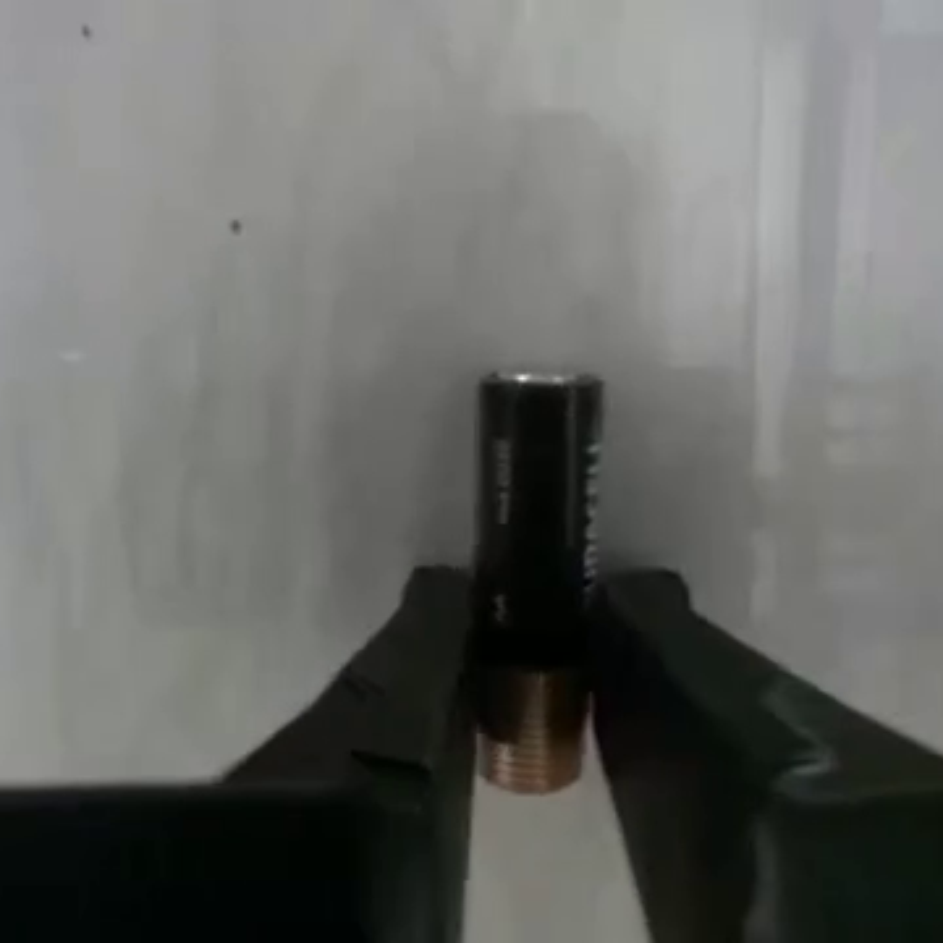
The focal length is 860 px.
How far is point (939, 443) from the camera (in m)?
0.103
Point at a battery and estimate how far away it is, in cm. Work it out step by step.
Pixel: (540, 493)
Edges: (527, 792), (541, 376)
Apparent span = √((541 − 527)² + (792 − 376)²) = 416 px
Physical span ≈ 4.8 cm
Depth = focal length × physical span ÷ apparent span = 860 × 4.8 ÷ 416 = 9.9 cm
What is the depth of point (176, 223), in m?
0.101
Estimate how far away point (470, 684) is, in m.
0.094
